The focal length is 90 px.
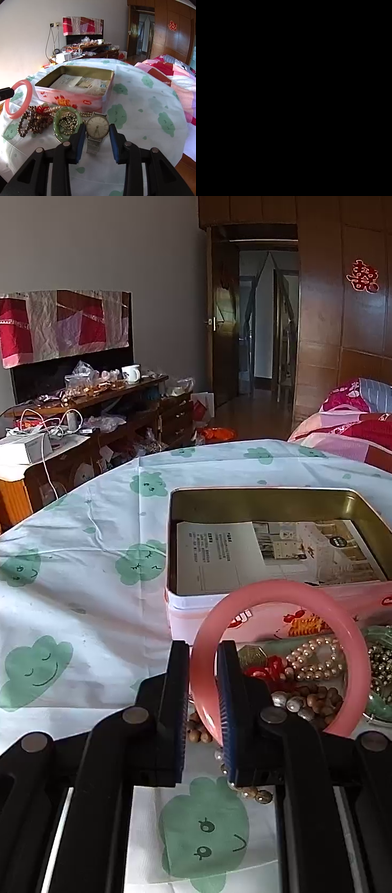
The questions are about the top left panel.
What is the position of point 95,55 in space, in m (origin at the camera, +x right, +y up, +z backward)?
(-0.044, 0.760, -1.521)

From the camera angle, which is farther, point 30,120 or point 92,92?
point 92,92

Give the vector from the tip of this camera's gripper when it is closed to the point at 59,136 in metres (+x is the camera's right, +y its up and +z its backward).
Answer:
(-0.065, -0.023, -0.012)

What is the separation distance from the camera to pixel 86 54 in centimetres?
137.5

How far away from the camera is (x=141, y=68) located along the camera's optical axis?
55.2cm

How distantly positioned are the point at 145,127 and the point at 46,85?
292 mm

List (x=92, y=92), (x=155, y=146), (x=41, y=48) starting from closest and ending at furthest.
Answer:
(x=155, y=146), (x=92, y=92), (x=41, y=48)

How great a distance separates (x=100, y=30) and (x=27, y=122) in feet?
6.786

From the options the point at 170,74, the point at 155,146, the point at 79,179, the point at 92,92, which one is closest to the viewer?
the point at 79,179

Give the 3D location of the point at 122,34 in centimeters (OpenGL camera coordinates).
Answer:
(74.5, 197.2, -227.0)

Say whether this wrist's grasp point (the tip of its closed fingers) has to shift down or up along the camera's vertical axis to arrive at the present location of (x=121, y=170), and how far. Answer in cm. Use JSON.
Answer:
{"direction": "down", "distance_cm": 5.9}

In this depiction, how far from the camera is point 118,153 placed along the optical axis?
0.064m

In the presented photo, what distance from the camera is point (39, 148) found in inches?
2.30

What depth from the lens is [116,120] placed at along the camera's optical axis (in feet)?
0.594

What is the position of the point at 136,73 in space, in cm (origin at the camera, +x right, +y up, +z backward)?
(15.7, 9.9, -34.3)

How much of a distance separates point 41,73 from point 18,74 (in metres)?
1.258

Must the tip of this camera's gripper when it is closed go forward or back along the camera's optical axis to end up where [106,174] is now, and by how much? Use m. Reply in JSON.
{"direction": "back", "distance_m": 0.033}

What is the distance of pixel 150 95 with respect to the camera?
0.244 m

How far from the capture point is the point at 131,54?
3.145 meters

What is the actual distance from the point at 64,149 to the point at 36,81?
1.111ft

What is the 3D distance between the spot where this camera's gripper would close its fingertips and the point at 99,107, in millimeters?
60

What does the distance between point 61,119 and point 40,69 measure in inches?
60.85

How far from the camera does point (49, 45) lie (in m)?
1.208

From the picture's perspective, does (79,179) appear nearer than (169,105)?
Yes

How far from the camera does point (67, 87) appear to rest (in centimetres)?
27.4

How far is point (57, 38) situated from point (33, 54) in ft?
1.587

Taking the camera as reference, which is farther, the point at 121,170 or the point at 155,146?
the point at 155,146
